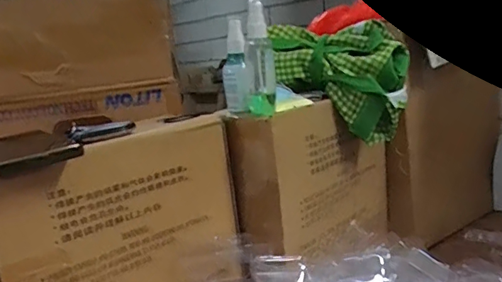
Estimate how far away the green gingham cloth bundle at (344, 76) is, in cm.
67.3
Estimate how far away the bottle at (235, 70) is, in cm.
60.6
